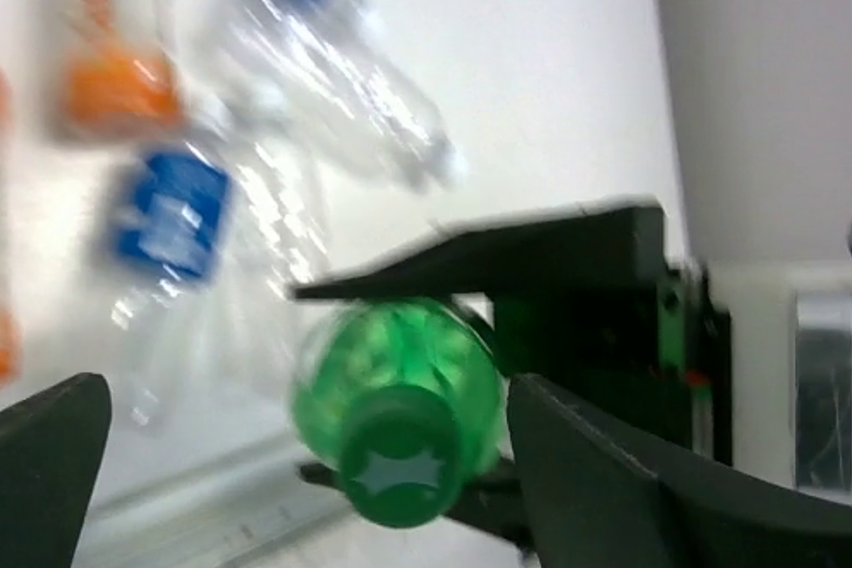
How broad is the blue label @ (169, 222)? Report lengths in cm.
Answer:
5.2 centimetres
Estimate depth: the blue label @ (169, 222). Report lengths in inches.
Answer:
15.1 inches
